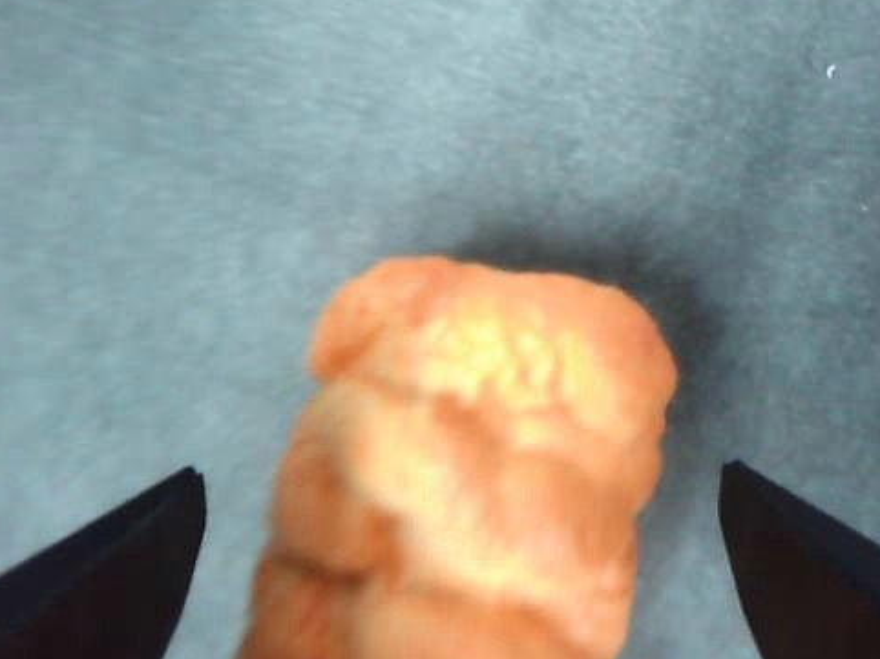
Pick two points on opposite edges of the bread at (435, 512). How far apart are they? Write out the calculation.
True size: about 5.2 cm
Endpoints: (277, 479), (637, 554)
Size in pixels = sqrt((637 - 277)^2 + (554 - 479)^2) = 368 px
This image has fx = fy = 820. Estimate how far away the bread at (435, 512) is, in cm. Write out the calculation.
Depth = focal length * true size / size in pixels = 820 * 5.2 / 368 = 11.6 cm
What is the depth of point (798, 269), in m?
0.148
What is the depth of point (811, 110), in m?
0.151
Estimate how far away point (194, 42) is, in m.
0.164
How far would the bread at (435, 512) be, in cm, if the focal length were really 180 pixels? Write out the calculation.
Depth = focal length * true size / size in pixels = 180 * 5.2 / 368 = 2.5 cm
